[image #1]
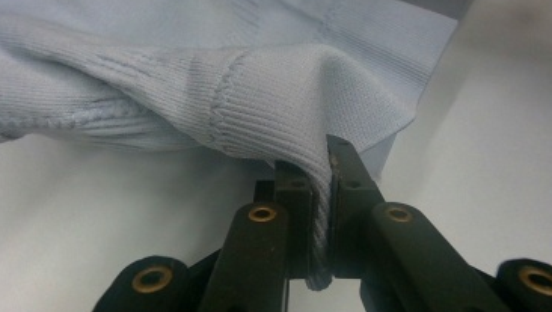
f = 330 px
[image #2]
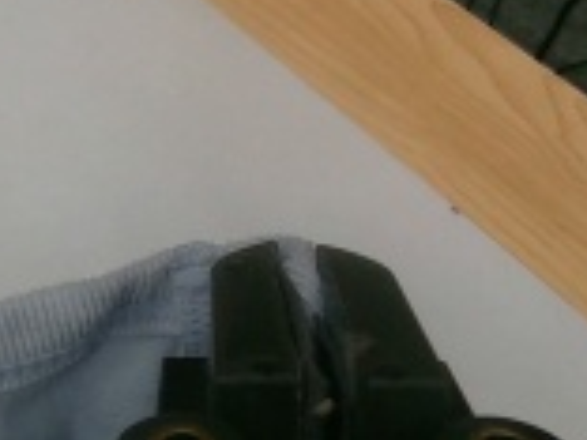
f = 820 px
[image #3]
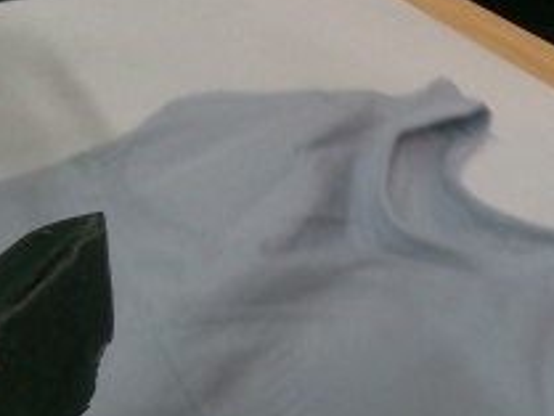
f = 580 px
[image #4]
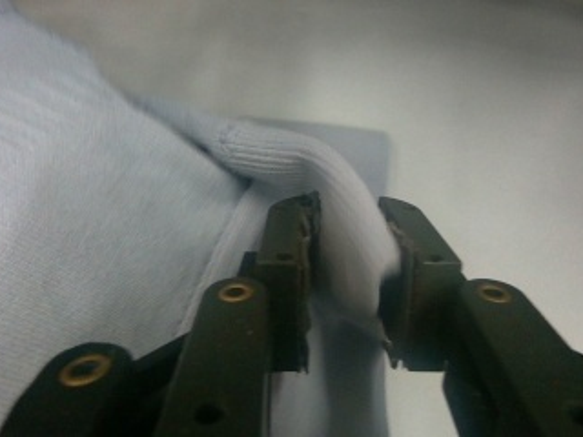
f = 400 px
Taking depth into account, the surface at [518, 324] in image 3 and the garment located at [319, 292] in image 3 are 0.094 m apart.
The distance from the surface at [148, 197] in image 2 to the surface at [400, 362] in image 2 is 0.187 m.
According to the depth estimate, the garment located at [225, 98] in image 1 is 0.091 m from the camera.
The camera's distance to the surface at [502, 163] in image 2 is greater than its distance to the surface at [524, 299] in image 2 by 0.053 m.
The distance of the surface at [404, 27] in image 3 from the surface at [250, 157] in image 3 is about 0.270 m.
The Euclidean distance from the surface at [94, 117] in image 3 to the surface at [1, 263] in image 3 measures 0.330 m.
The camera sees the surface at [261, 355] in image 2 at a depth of 0.084 m.
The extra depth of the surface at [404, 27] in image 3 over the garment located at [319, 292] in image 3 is 0.254 m.
